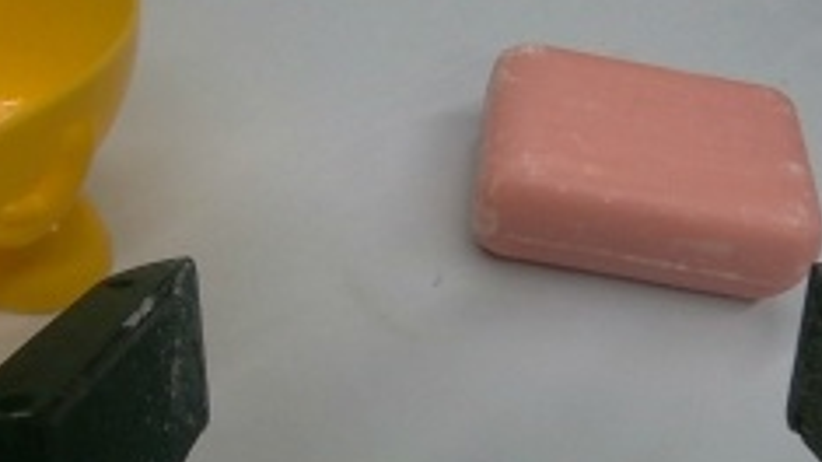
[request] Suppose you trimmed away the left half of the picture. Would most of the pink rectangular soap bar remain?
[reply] yes
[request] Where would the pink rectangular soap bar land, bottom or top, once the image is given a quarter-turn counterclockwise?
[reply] top
